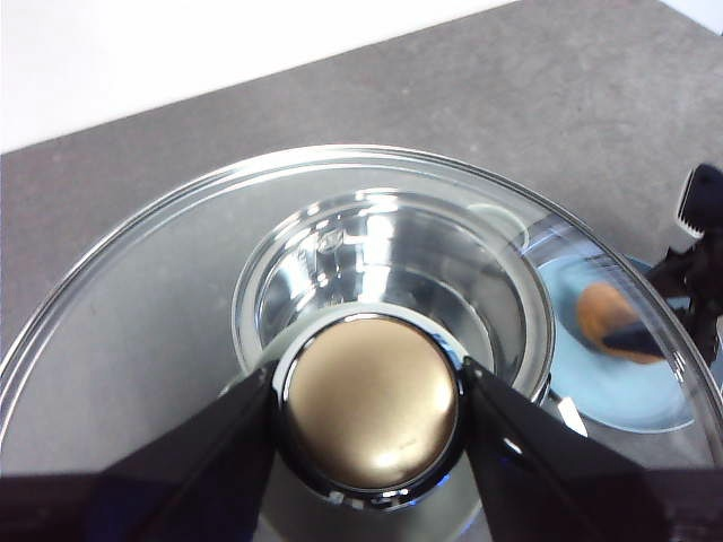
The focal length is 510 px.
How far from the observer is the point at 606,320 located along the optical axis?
477 millimetres

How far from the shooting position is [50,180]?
64.4 centimetres

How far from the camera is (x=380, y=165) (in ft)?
0.644

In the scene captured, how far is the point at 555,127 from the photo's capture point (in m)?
0.722

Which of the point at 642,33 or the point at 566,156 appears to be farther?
the point at 642,33

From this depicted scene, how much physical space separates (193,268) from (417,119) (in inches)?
15.54

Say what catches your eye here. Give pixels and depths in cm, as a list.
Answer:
- lid (137, 294): 48.6 cm

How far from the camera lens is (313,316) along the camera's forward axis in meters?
0.120

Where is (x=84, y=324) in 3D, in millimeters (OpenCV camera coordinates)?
(-276, 51, 498)

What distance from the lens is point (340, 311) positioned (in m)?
0.115

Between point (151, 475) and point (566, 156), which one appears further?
point (566, 156)

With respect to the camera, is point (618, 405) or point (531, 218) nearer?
point (531, 218)

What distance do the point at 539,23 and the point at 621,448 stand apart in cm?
71.9

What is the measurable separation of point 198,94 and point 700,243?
658 mm

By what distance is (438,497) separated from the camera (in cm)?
12.4

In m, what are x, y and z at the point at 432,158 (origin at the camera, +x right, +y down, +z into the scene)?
(0.024, -0.043, 0.194)

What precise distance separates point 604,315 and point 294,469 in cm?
44.0

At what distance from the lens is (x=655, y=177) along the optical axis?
0.669 m
